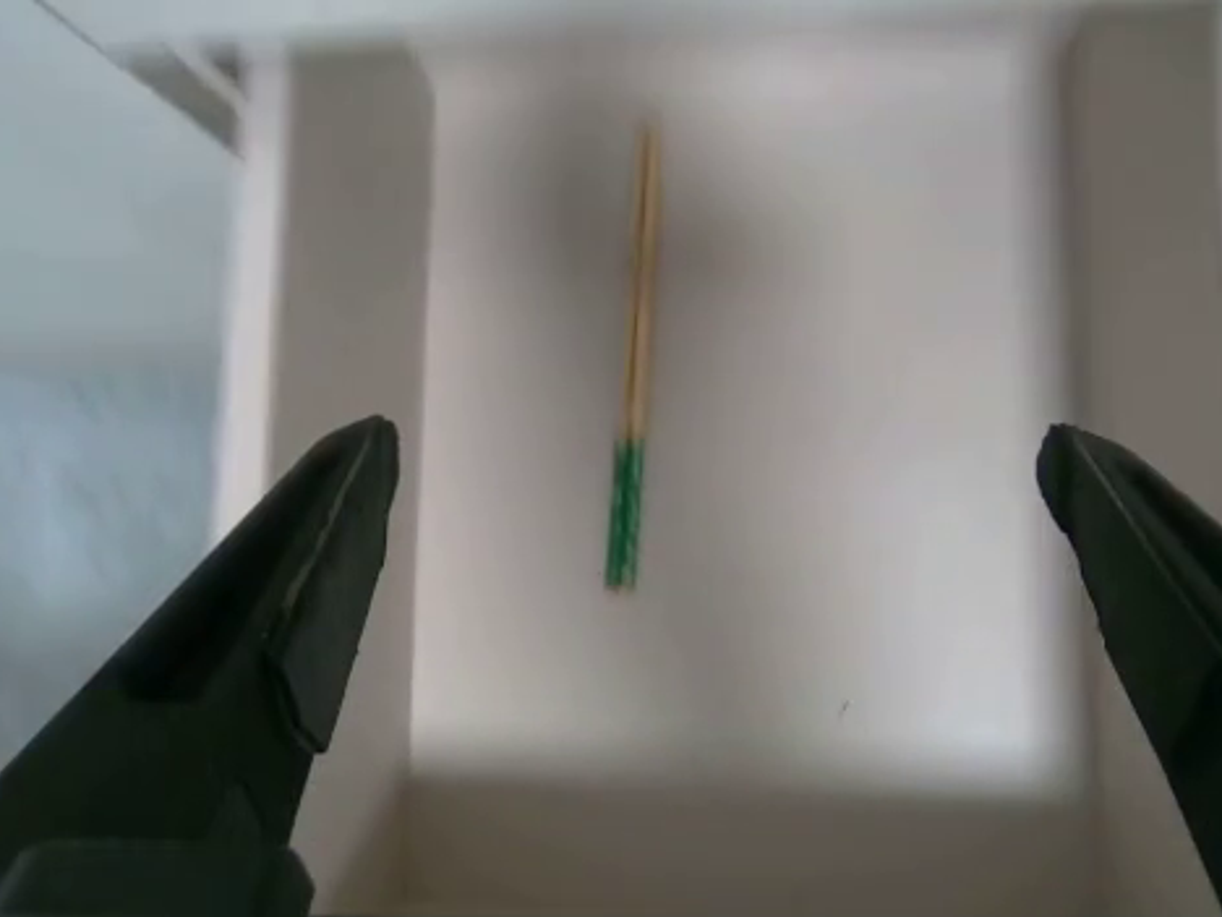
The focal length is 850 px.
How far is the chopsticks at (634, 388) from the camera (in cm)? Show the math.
Real size: about 23.3 cm
Edges: (619, 589), (655, 123)
Size in the image = sqrt((655 - 619)^2 + (589 - 123)^2) = 467 px
Depth = focal length * real size / size in the image = 850 * 23.3 / 467 = 42.4 cm
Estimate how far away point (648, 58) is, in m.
0.425
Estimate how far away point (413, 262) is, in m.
0.414
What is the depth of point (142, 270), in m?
0.457
